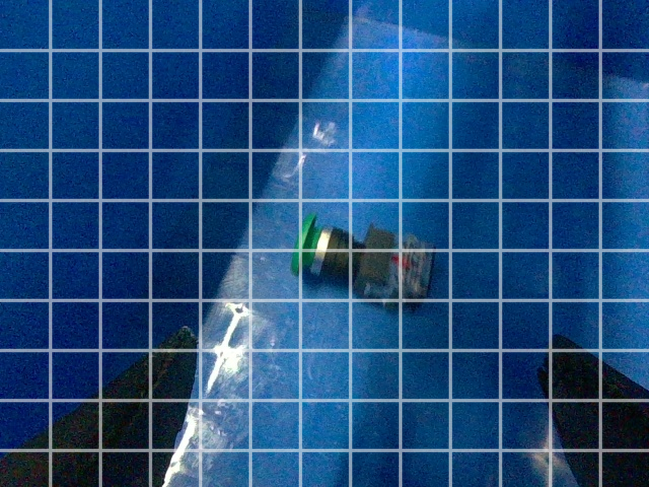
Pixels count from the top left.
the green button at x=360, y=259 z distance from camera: 23 cm
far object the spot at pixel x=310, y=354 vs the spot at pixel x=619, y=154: the spot at pixel x=619, y=154
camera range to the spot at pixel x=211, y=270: 25 cm
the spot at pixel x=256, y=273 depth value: 25 cm
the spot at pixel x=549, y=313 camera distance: 24 cm
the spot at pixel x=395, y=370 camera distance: 22 cm
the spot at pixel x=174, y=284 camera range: 24 cm
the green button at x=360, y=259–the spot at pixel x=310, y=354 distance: 6 cm
